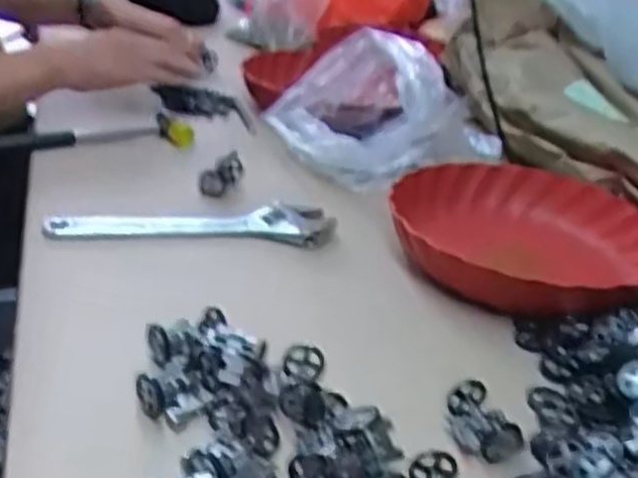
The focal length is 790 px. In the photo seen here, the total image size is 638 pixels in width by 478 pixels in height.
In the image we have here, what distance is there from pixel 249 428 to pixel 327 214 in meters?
0.303

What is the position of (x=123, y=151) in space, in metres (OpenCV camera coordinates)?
(-0.202, -0.091, 0.826)

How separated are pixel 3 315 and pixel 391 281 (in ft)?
1.262

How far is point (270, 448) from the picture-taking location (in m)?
0.445

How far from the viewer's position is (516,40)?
3.301 ft

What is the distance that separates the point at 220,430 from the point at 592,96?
626 mm

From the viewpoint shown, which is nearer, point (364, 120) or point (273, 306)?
point (273, 306)

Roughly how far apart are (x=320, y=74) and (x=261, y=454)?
0.558 meters

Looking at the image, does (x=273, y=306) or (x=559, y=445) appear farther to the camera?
(x=273, y=306)

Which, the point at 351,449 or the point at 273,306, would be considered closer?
the point at 351,449

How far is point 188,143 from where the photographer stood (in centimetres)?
84.4

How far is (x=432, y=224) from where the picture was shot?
2.400 feet

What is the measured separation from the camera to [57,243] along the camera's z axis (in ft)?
2.121

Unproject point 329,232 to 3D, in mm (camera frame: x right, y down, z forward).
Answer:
(9, -6, 681)

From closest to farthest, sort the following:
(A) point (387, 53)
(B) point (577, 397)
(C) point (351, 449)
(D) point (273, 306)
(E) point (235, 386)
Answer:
1. (C) point (351, 449)
2. (E) point (235, 386)
3. (B) point (577, 397)
4. (D) point (273, 306)
5. (A) point (387, 53)

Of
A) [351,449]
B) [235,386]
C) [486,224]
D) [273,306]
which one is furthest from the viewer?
[486,224]

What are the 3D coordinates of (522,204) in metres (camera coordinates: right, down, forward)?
(0.203, -0.035, 0.776)

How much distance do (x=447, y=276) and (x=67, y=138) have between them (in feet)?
1.429

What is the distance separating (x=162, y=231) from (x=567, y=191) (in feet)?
1.291

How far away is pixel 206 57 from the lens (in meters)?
1.060

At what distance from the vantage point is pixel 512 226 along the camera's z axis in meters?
0.761

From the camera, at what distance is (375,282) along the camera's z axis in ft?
2.114

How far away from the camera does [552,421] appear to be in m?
0.496
